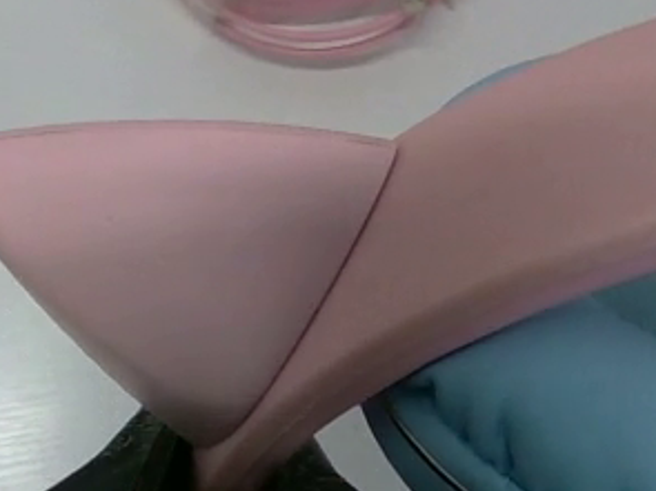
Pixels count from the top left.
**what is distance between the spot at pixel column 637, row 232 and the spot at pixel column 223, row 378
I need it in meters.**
0.049 m.

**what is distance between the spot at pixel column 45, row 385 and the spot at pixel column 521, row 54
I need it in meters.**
0.354 m.

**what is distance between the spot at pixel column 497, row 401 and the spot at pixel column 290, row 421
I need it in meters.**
0.023 m.

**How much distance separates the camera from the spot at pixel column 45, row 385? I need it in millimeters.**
452 mm.

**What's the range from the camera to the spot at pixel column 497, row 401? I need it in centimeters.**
9.6 cm.

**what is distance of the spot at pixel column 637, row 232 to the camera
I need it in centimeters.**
7.5 cm.

